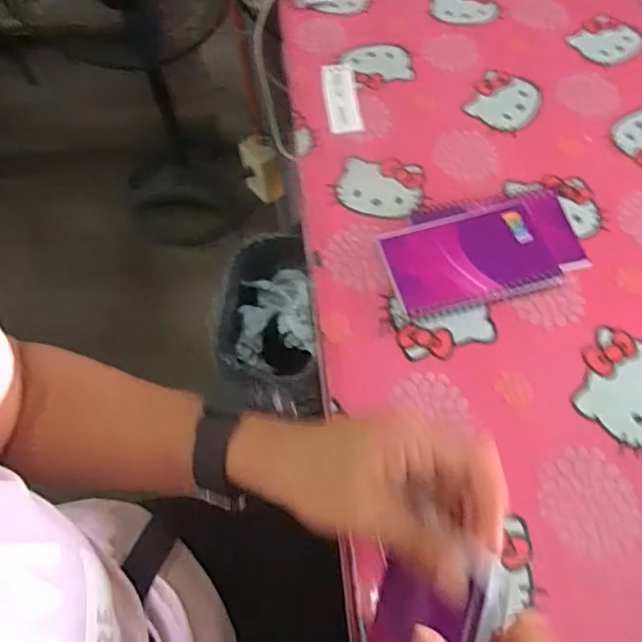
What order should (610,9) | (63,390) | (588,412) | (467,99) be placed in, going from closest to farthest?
(63,390), (588,412), (467,99), (610,9)

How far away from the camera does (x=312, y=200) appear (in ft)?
1.626

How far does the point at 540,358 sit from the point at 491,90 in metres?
0.308

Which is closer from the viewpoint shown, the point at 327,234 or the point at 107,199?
the point at 327,234

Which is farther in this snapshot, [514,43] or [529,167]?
[514,43]

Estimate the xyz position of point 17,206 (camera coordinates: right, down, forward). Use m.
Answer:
(-0.913, -0.347, 1.660)

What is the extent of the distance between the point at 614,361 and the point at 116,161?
5.311 ft

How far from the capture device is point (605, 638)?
31.3cm

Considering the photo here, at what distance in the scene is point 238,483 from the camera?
0.279 m

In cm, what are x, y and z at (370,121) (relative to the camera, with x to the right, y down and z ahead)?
(5.0, -20.2, 54.2)

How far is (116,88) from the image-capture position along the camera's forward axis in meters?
1.714

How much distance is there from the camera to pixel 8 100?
6.091 ft

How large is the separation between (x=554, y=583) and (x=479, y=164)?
352 mm

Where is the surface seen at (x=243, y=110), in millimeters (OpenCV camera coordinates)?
(-224, -615, 1579)

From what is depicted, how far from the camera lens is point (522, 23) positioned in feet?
2.008

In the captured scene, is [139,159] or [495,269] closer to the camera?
[495,269]

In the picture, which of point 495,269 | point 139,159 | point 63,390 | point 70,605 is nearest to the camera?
point 70,605

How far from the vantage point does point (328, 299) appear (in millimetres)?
445

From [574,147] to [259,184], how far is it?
759 millimetres

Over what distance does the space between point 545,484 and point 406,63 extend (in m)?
0.459

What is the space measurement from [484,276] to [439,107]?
0.223m

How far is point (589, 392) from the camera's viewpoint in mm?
385

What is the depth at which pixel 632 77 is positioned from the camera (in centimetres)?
55.0
